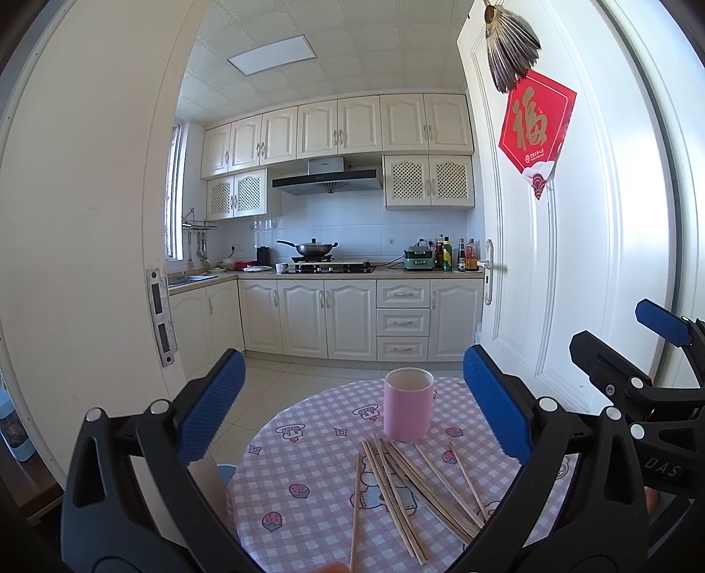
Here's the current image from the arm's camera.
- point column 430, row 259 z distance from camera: 2.1 m
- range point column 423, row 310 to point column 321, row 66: 2.0 m
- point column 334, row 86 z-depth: 1.9 m
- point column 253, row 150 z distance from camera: 2.2 m
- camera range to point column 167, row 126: 0.3 m
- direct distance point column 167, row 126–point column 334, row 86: 2.1 m
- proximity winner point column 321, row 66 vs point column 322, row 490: point column 322, row 490
